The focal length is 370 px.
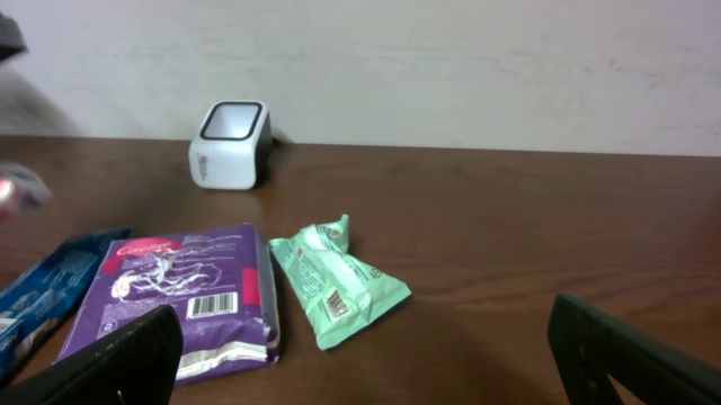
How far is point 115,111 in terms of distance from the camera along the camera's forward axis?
0.624 meters

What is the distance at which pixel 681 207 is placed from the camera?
0.442m

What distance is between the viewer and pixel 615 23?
19.08 inches

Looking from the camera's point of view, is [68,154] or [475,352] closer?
[475,352]

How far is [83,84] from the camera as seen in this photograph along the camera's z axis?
0.604m

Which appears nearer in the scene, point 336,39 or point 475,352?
point 475,352

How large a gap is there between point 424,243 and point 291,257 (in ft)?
0.476

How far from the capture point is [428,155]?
0.575 m

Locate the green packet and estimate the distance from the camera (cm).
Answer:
[337,281], 29.1 cm

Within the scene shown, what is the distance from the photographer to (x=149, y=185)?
502mm

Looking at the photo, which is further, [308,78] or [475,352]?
[308,78]

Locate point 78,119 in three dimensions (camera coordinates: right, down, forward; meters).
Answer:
(-0.492, -0.143, 0.639)

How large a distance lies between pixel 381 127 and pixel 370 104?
0.043 meters

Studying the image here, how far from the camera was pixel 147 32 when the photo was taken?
55.1cm

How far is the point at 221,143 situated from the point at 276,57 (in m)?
0.177

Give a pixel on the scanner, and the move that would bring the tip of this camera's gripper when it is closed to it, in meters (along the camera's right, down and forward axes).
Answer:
(230, 144), offset (-0.160, -0.106, 0.367)

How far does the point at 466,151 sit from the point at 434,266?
29.3 centimetres

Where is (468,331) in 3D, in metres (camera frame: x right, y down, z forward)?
(0.088, 0.104, 0.290)

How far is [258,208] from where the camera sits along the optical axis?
450mm
